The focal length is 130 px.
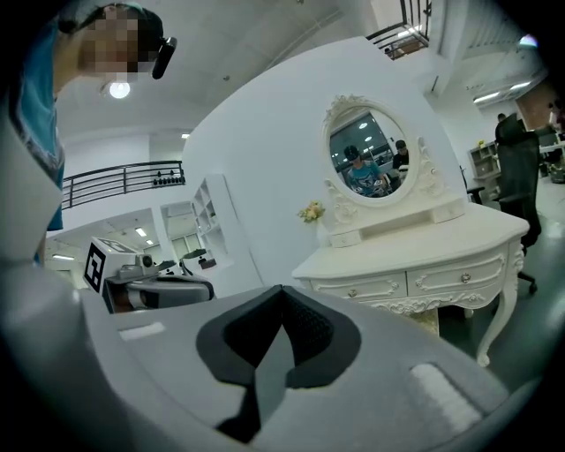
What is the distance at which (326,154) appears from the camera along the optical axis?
768 millimetres

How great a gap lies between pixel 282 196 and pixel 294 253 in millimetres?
498

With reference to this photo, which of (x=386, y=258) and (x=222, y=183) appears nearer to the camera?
(x=386, y=258)

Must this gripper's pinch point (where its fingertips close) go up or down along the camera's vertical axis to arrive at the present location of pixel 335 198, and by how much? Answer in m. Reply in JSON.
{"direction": "up", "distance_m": 0.204}

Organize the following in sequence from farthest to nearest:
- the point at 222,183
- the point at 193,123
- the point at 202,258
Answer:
the point at 193,123, the point at 202,258, the point at 222,183

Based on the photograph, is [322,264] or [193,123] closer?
[322,264]

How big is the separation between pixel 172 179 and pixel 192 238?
2948mm

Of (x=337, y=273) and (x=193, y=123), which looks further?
(x=193, y=123)

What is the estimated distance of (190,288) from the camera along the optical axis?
121 mm

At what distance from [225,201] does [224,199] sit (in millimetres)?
25

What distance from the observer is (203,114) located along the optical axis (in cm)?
317.6

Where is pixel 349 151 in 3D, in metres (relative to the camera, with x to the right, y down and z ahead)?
(0.397, -0.426, 0.701)

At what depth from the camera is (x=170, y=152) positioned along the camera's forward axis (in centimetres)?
303.4

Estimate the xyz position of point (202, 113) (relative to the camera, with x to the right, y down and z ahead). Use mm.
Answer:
(-2538, -3436, 3133)

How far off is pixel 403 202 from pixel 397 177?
0.137 metres

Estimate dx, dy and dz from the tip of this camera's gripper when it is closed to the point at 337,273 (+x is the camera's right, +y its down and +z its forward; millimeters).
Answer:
(218, 144, 369)

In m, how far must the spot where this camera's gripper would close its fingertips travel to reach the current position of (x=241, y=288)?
1.563

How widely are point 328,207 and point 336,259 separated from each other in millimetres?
372

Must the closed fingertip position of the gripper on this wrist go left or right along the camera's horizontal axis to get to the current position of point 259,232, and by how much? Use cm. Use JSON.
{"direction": "left", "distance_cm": 24.2}

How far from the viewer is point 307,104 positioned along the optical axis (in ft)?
2.415

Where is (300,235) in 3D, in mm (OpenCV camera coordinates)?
(139, 103, 1043)

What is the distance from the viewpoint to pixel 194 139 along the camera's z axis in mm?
2006

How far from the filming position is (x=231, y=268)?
1.402 m

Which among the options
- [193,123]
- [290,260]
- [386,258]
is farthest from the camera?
[193,123]

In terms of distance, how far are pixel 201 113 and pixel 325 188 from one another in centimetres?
485.4

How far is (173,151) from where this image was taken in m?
3.095

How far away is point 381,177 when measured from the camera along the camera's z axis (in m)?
0.623
